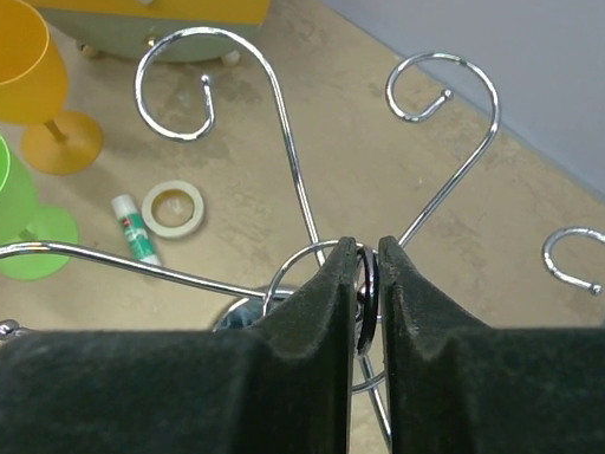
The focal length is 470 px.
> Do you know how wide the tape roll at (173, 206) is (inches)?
2.4 in
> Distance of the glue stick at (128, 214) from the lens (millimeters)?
456 mm
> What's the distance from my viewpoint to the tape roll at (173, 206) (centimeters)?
48.7 cm
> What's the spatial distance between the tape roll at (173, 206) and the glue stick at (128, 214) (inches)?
1.8 in
